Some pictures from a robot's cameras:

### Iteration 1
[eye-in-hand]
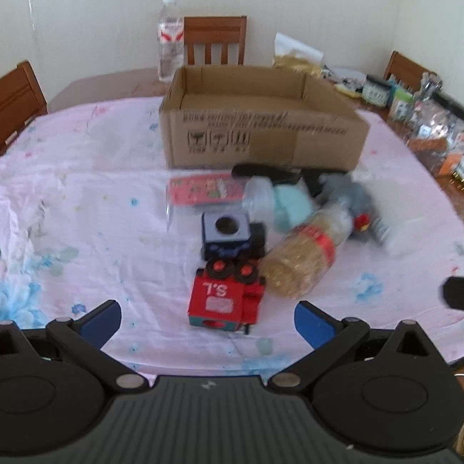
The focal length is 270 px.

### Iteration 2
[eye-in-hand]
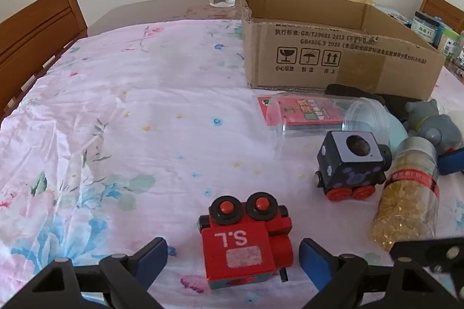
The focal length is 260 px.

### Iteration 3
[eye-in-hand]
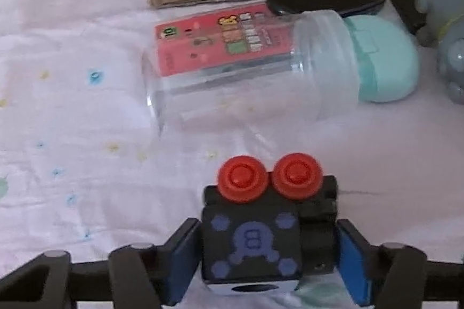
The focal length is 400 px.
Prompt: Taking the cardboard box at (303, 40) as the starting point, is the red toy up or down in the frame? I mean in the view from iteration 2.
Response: down

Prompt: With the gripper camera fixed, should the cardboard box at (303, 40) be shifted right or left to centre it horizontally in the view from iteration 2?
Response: left

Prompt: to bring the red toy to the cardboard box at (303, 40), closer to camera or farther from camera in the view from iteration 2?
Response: farther

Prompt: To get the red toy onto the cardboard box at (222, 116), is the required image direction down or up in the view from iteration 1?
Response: up

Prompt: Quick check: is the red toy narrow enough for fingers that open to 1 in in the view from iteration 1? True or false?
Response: False.

